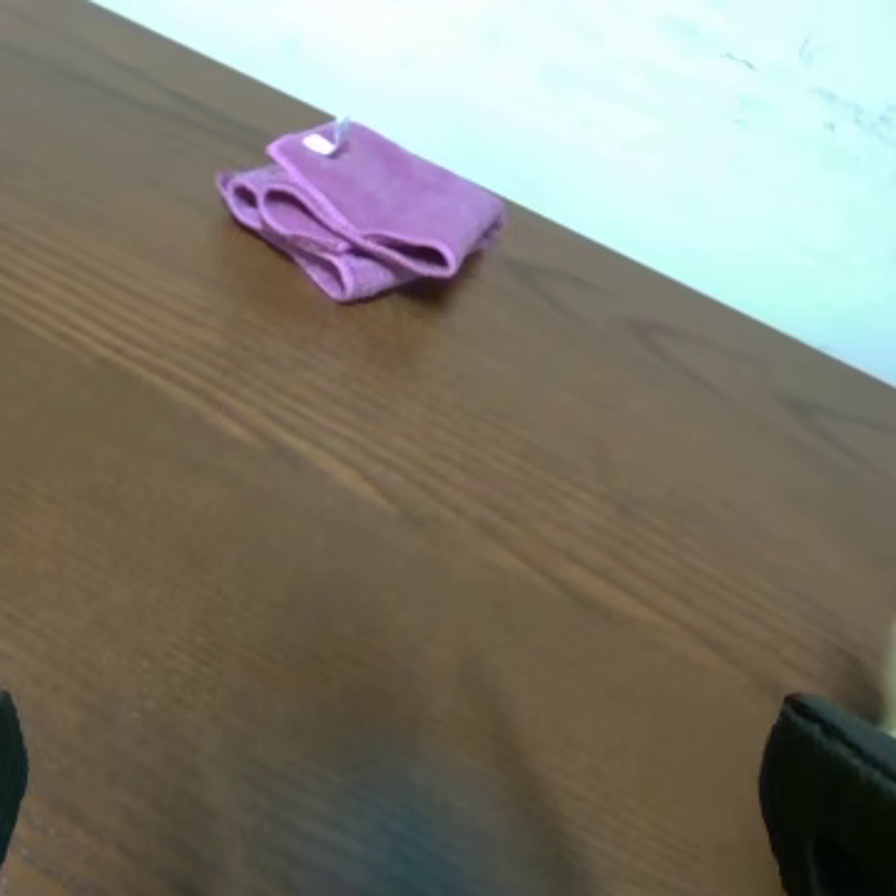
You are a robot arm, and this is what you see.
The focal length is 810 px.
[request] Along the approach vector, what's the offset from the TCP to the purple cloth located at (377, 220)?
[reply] 0.367 metres
